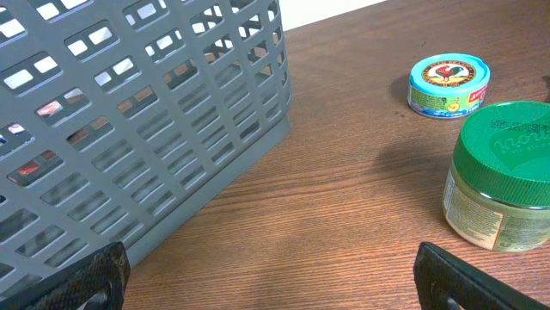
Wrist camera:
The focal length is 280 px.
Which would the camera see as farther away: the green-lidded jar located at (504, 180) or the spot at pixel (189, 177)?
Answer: spot at pixel (189, 177)
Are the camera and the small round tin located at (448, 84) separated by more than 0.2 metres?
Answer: yes
